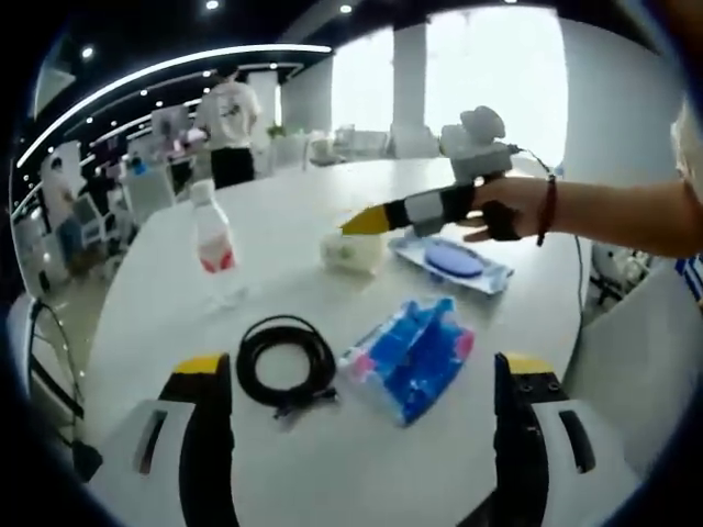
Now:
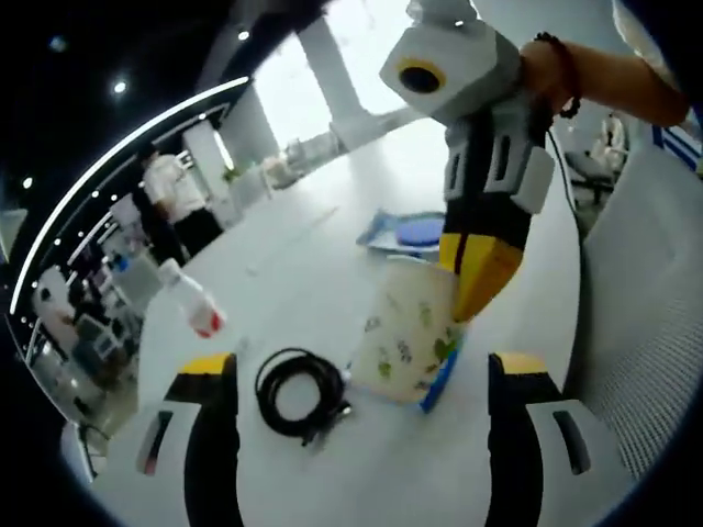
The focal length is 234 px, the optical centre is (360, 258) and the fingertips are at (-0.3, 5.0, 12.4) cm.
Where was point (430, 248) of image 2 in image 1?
[456, 279]
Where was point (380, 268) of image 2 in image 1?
[399, 276]
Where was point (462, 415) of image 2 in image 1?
[446, 428]
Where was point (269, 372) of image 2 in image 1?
[262, 332]
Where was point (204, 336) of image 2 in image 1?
[208, 269]
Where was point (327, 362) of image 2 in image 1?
[327, 346]
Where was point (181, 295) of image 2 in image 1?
[203, 220]
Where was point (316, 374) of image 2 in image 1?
[312, 353]
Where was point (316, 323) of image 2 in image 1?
[325, 303]
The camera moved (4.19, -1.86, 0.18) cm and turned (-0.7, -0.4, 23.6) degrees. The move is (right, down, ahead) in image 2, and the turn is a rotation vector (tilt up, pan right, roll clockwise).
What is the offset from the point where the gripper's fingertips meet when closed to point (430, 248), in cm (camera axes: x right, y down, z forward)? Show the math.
In image 1: (456, 279)
Lens distortion: too large to triangulate
Estimated depth ≈ 33.0 cm
Right of the camera ≈ 10.1 cm
Down from the camera ≈ -1.5 cm
From the fingertips = (right, down, depth) − fingertips = (10.1, -1.5, 33.0) − (-0.3, 5.0, 12.4) = (10.4, -6.5, 20.6) cm
Between the fingers? no
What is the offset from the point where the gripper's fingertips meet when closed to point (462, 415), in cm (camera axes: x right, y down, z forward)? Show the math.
In image 1: (446, 428)
Lens distortion: too large to triangulate
Estimated depth ≈ 15.3 cm
Right of the camera ≈ 8.8 cm
Down from the camera ≈ 13.5 cm
From the fingertips = (right, down, depth) − fingertips = (8.8, 13.5, 15.3) − (-0.3, 5.0, 12.4) = (9.1, 8.5, 2.9) cm
Between the fingers? no
